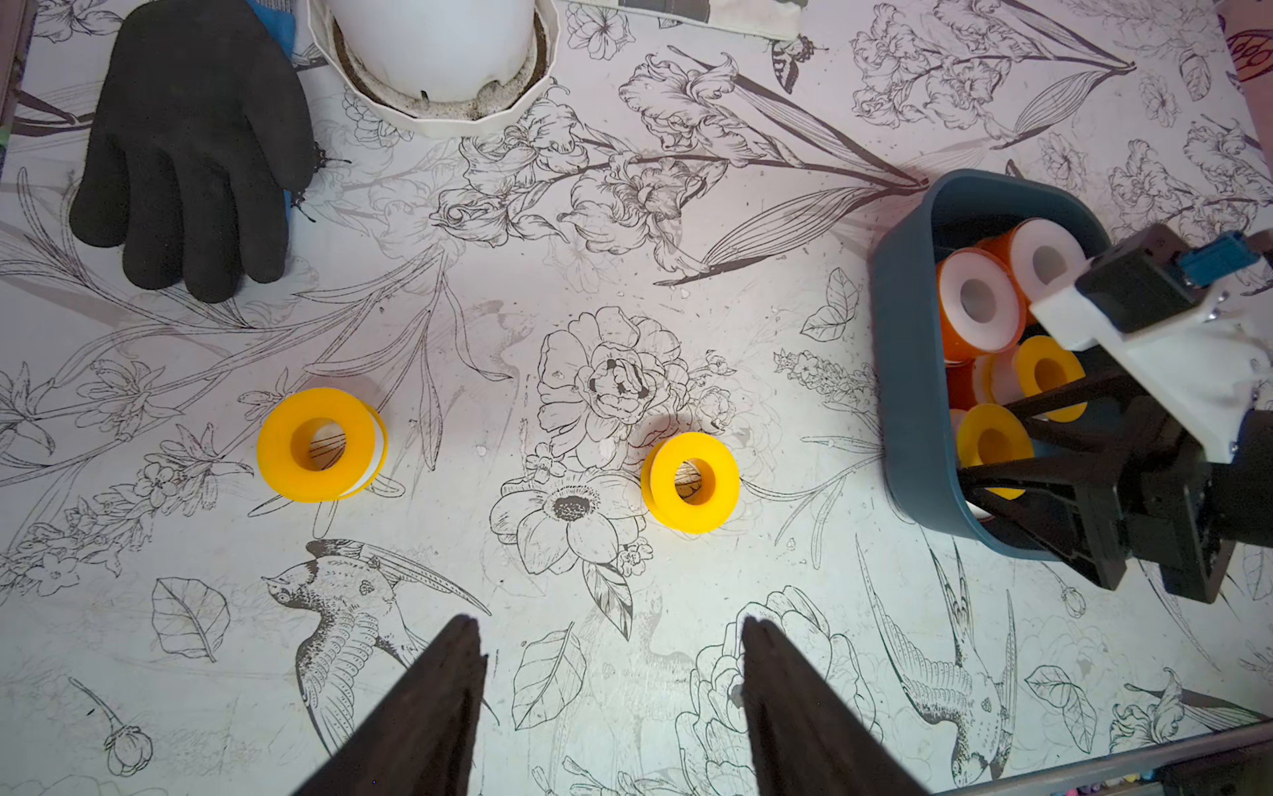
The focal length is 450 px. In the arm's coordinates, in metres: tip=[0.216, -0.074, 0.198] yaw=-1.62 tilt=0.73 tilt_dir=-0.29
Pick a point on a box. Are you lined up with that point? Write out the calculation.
Box: at (909, 359)
Going straight down, the gripper lands at: (554, 551)
Error right in the picture ≈ 0.236 m
Error up in the picture ≈ 0.114 m
Picture right, in the arm's axes = (cos(yaw), sin(yaw)) = (cos(-1.62), sin(-1.62)) = (-0.049, -0.999)
Picture up, in the arm's axes = (-sin(yaw), cos(yaw)) = (0.999, -0.049)
Move = error right × picture right + error up × picture up = 0.236 × (-0.049, -0.999) + 0.114 × (0.999, -0.049) = (0.102, -0.241) m
New position = tip + move = (0.216, -0.074) + (0.102, -0.241) = (0.318, -0.315) m
Distance to move = √(0.102² + (-0.241)²) = 0.262 m
Lined up (within 0.02 m)? 0.262 ≥ 0.02, so no
